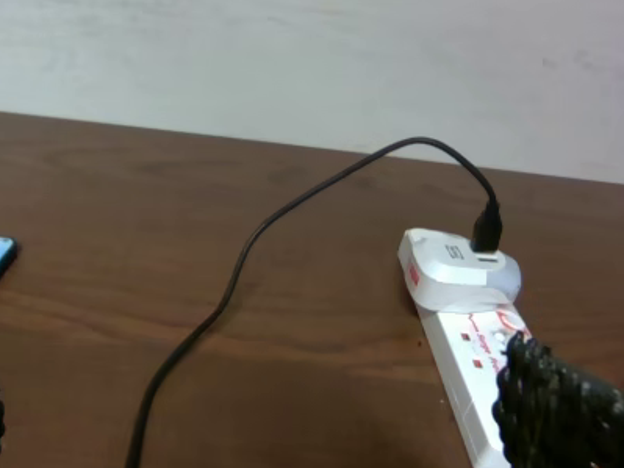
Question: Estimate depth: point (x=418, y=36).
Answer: approx. 55.9 cm

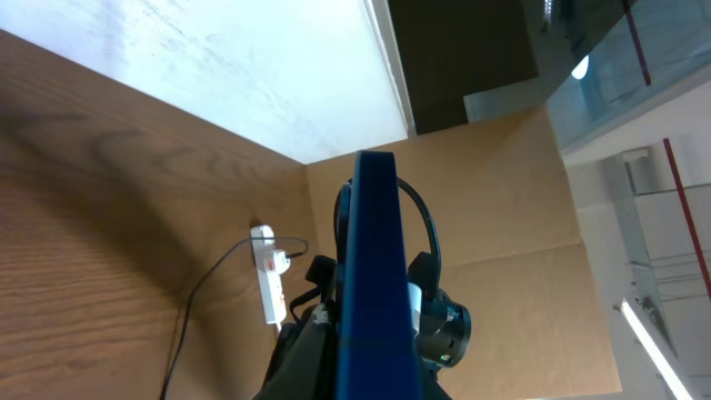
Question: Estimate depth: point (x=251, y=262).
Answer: approx. 75.2 cm

